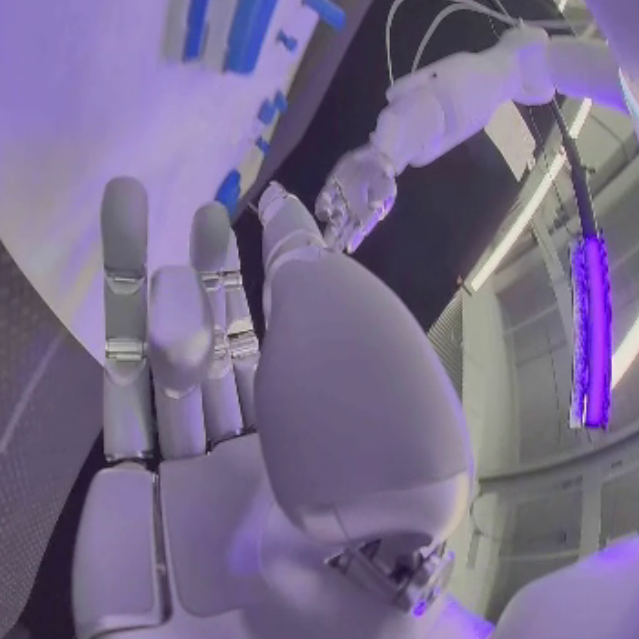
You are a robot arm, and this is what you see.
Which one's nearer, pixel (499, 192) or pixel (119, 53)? Pixel (119, 53).
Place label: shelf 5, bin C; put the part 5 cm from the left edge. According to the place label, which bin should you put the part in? Bin C
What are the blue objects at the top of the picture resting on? A pale, purple-tinted surface
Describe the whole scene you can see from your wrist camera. A pale robotic hand with jointed fingers fills much of the view, and another robotic hand and arm reach in from the upper right. Several blue objects sit on a pale surface near the top. The right side shows a room with bright strip lights and a glowing purple light, and everything has a purple tint.
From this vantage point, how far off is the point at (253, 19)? 3.6 inches.
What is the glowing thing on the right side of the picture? A purple light strip
